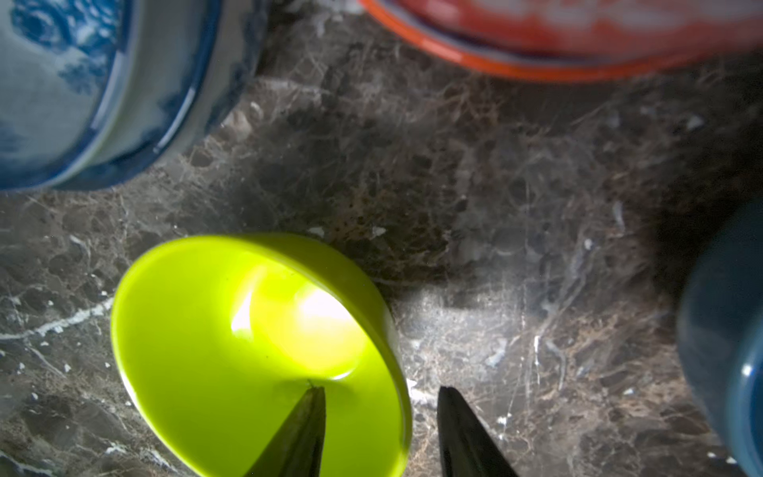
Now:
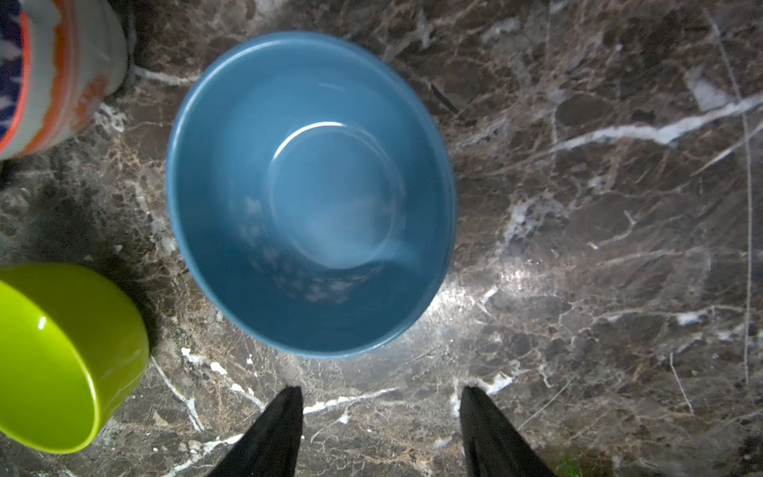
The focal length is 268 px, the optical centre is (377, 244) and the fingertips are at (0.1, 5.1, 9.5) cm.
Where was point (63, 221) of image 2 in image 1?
[301, 170]
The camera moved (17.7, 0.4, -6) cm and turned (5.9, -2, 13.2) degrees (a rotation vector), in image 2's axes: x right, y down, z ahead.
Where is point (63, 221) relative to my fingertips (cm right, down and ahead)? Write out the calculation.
In image 1: (301, 170)
Lens distortion: small
Without the rotation = (301, 170) rotated by (-5.9, 2, -13.2) degrees = (301, 217)
Disparity in x = 301 - 63 = 238 px
Pixels from centre = 301 - 377 = -76 px
Depth = (focal length * move right - pixels from centre * move ahead) / disparity = (268 * 17.7 - (-76) * (-6)) / 238 = (4743.6 - 456) / 238 = 4287.6 / 238 = 18.0 cm
Right of the camera = (x - centre x) * depth / focal length = (63 - 377) * 18.0 / 268 = -21.1 cm
Down from the camera = (y - centre y) * depth / focal length = (221 - 244) * 18.0 / 268 = -1.5 cm
Offset = (right, down, depth) - fingertips = (-21.1, -1.5, 18.0) - (0.1, 5.1, 9.5) = (-21.2, -6.6, 8.5) cm
Between the fingers? no
